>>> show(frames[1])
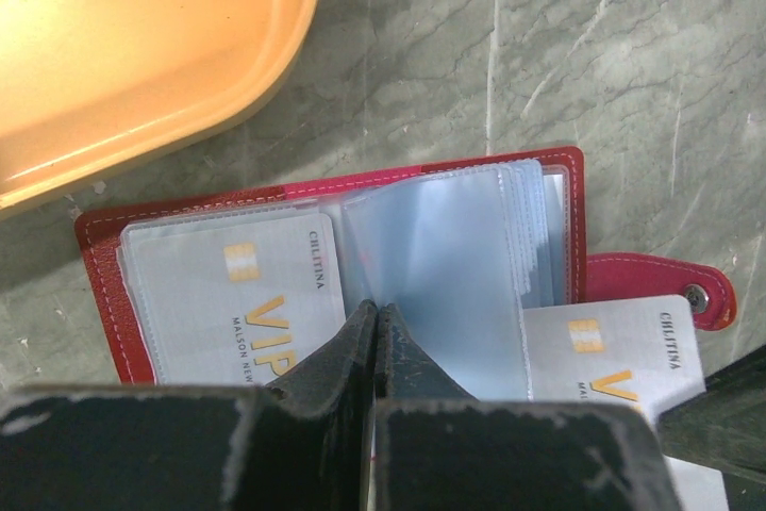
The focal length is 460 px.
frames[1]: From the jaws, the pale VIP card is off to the left as seen in the photo.
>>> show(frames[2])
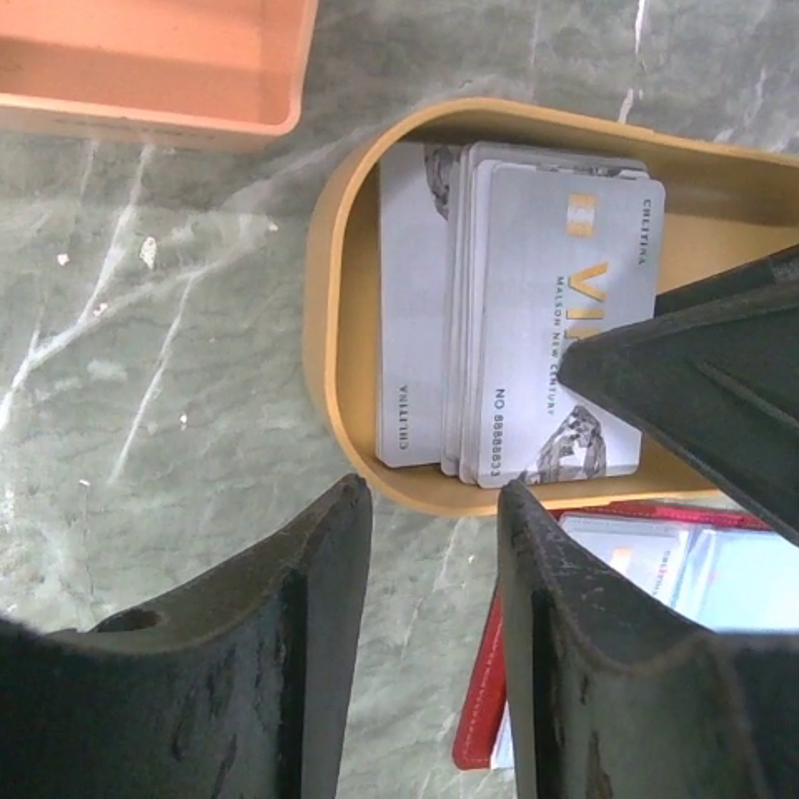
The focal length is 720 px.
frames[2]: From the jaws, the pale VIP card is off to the right as seen in the photo.
